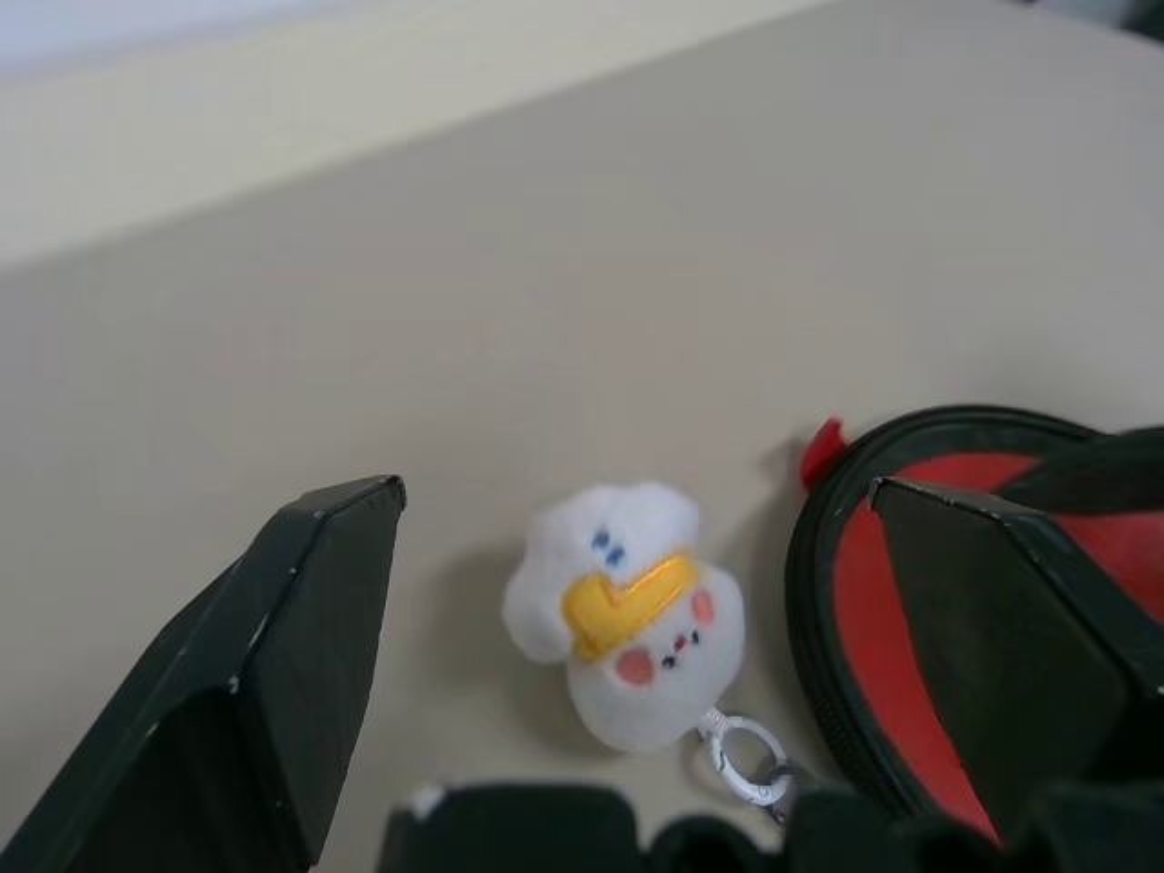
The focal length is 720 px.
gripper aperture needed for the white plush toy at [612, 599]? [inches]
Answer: 2.0 in
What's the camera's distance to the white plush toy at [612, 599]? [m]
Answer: 0.170 m
